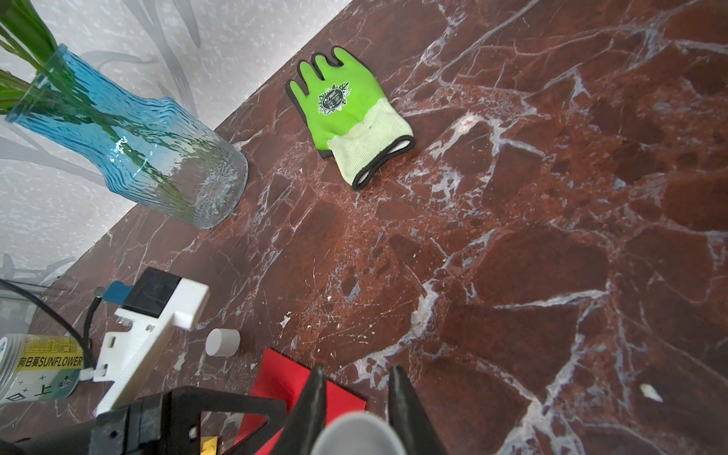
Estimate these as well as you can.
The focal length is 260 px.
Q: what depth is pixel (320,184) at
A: Roughly 29.2 cm from the viewpoint.
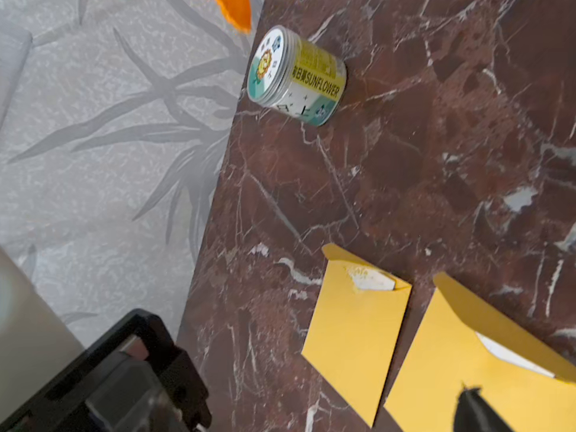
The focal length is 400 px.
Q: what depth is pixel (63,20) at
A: Roughly 62.5 cm from the viewpoint.
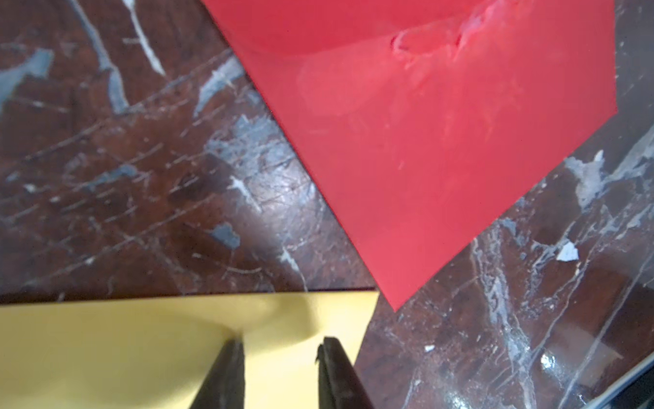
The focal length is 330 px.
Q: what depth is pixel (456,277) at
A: Roughly 13.6 cm from the viewpoint.
